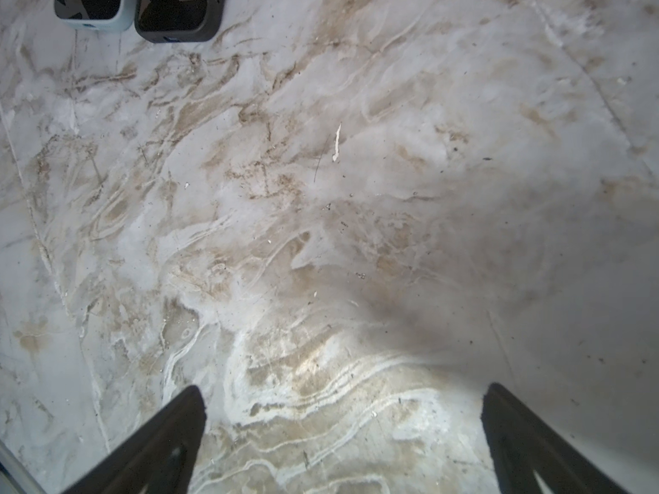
[request] Which direction, left or right, would a camera pan that heads away from the phone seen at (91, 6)?
[reply] right
[request] Which side edge of the image is the phone not close to, right or left?
[reply] right
